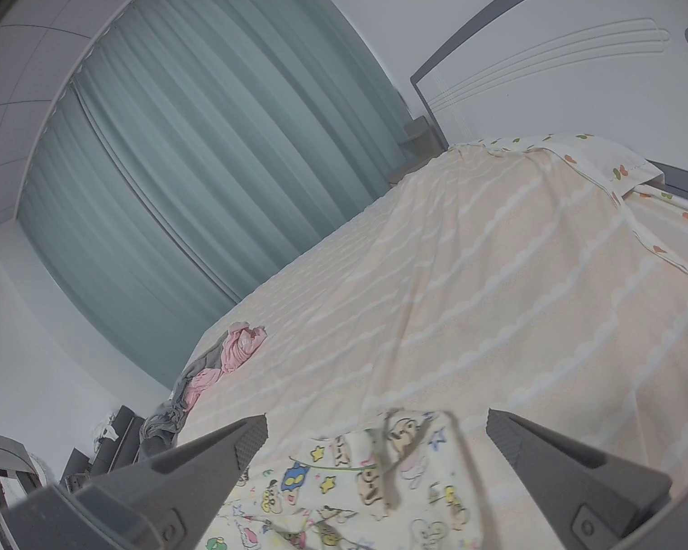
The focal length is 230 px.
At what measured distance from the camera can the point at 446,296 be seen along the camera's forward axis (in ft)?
1.139

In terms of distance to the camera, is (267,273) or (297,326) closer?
(297,326)

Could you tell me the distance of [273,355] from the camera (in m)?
0.603

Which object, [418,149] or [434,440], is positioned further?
[418,149]

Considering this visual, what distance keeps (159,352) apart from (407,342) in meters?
2.562

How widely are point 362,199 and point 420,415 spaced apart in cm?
143.4

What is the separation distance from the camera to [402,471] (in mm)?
192

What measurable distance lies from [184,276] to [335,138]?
1.452 metres

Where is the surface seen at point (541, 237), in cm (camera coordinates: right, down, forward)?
(27.3, -6.0, 26.0)

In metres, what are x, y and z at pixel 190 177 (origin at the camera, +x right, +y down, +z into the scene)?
(-1.011, -0.651, 1.366)

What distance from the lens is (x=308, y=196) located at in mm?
1479

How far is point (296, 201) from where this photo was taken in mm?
1490

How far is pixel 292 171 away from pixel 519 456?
62.08 inches

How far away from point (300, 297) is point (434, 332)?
56.8 cm

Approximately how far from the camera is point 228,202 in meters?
1.456

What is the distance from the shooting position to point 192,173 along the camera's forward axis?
4.458 feet

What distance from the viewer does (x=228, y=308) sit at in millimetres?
1764

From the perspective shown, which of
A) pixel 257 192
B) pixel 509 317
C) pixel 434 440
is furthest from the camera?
pixel 257 192

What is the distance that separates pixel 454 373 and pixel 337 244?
83.9 cm

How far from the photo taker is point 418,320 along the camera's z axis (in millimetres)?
352

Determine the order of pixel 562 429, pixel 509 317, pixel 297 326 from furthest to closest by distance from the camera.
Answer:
pixel 297 326 → pixel 509 317 → pixel 562 429

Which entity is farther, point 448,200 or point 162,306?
point 162,306

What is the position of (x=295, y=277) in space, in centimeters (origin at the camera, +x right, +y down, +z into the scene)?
(-21.8, 0.9, 105.3)
